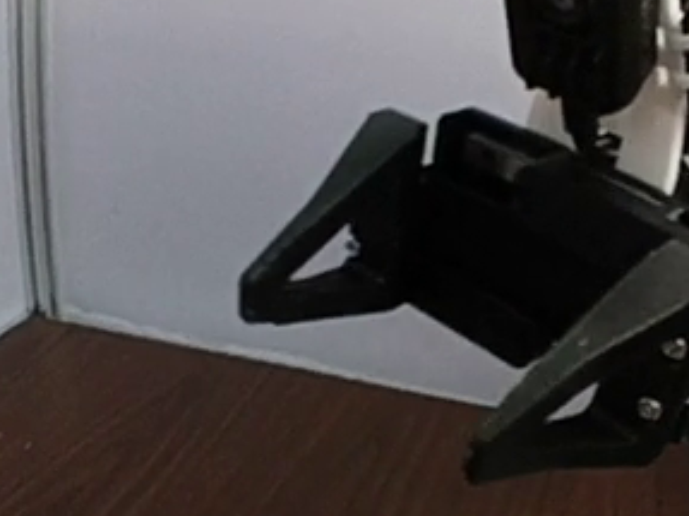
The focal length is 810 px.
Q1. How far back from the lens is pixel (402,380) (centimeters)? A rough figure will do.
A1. 77 cm

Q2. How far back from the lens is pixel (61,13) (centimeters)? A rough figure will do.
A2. 82 cm

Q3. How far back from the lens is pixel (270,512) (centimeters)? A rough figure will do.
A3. 56 cm

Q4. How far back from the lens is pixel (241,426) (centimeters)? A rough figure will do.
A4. 67 cm

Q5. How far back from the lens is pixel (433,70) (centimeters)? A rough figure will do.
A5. 71 cm

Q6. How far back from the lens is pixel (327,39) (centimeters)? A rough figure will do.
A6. 73 cm

